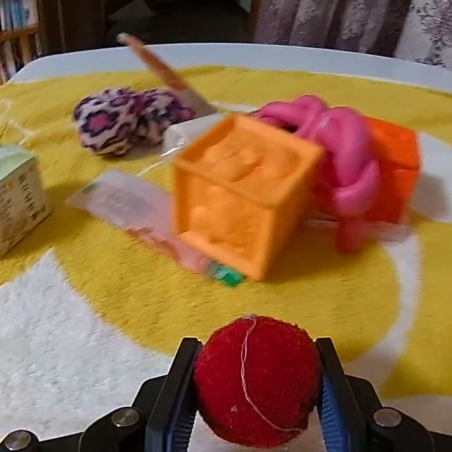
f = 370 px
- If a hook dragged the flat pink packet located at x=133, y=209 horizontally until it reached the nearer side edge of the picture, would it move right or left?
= left
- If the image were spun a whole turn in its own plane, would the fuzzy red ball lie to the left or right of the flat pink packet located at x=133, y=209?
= right
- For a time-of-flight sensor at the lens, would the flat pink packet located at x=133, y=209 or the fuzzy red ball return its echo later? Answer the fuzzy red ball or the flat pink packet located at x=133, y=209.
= the flat pink packet
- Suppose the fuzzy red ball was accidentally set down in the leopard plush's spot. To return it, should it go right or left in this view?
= right
